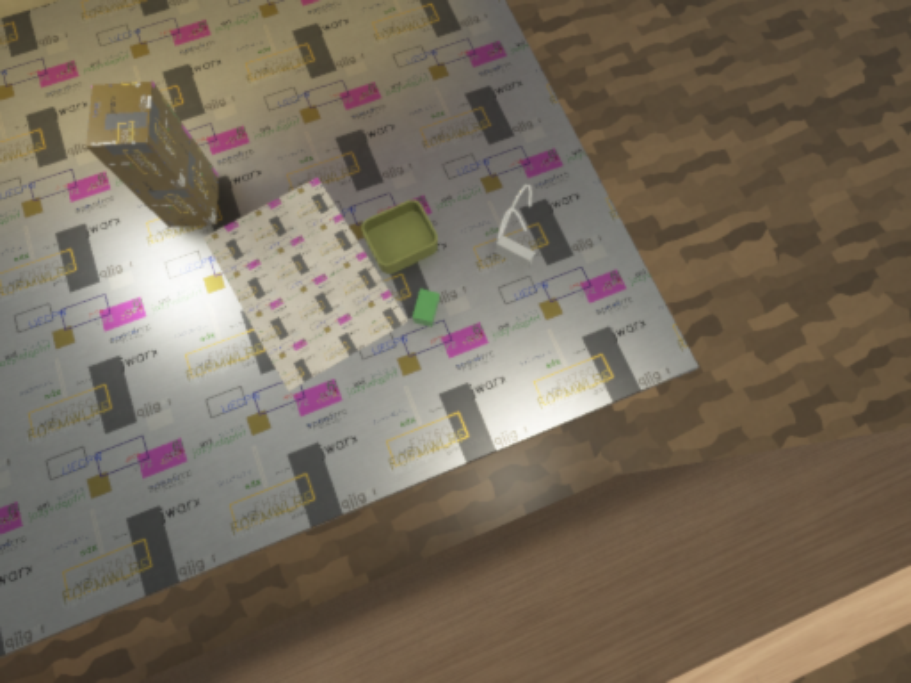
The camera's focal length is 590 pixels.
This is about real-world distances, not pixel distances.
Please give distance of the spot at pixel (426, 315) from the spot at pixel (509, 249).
roughly 167 mm
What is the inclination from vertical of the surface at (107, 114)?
roughly 90°
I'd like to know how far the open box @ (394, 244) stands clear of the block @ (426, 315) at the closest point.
roughly 54 mm
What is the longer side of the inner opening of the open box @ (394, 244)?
roughly 95 mm
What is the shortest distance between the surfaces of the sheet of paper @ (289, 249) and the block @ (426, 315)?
roughly 9 mm
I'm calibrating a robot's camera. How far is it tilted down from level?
roughly 75°
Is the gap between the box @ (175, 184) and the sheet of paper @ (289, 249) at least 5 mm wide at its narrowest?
yes
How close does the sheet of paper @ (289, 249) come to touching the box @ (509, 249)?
roughly 178 mm
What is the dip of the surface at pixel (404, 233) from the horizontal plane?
roughly 0°
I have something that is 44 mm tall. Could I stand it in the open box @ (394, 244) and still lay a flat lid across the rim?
no
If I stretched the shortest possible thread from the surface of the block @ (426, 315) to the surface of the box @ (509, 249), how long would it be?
roughly 120 mm
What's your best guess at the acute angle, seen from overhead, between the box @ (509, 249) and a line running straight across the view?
roughly 29°
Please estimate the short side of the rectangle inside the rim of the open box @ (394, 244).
roughly 80 mm
